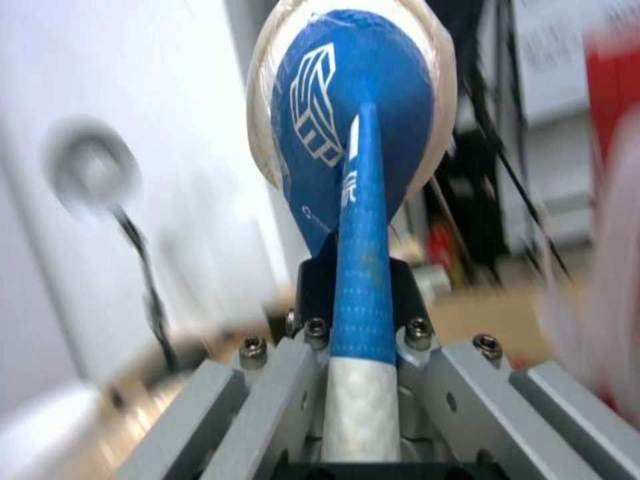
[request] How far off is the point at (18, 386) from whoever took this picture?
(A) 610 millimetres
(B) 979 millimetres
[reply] B
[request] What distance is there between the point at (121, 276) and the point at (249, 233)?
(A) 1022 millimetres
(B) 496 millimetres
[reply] B
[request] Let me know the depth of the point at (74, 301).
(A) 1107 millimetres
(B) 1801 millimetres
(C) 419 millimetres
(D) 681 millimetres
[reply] A
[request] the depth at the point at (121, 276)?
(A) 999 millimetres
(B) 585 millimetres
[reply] A
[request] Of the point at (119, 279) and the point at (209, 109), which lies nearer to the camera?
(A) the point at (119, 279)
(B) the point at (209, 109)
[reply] B
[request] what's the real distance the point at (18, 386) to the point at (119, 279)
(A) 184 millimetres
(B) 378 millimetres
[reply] B
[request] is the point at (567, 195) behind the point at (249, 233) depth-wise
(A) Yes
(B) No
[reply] A
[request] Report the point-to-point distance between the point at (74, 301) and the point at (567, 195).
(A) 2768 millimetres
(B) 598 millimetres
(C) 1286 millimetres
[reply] A
